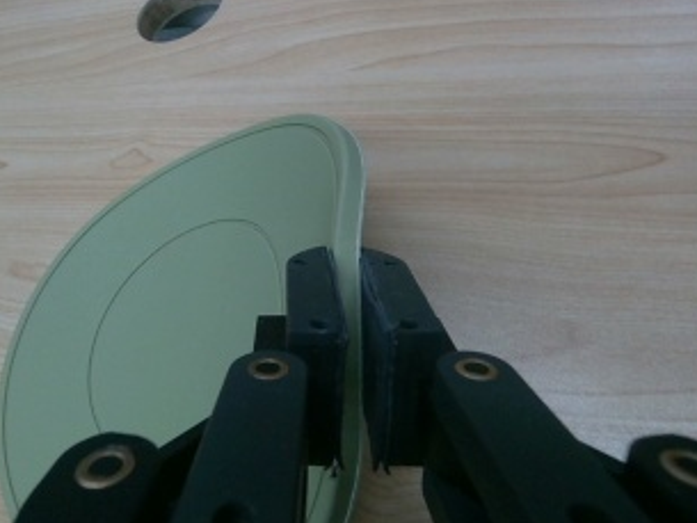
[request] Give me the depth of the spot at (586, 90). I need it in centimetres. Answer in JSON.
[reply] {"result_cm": 18.2}
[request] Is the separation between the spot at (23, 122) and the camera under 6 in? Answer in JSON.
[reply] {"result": false}
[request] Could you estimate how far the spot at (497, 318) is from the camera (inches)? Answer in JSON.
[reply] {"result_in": 6.0}
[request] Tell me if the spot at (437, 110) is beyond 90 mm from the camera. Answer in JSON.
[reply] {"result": true}
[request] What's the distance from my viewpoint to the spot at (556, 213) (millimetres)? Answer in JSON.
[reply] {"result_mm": 164}
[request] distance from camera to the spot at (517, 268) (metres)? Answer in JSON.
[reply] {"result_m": 0.158}
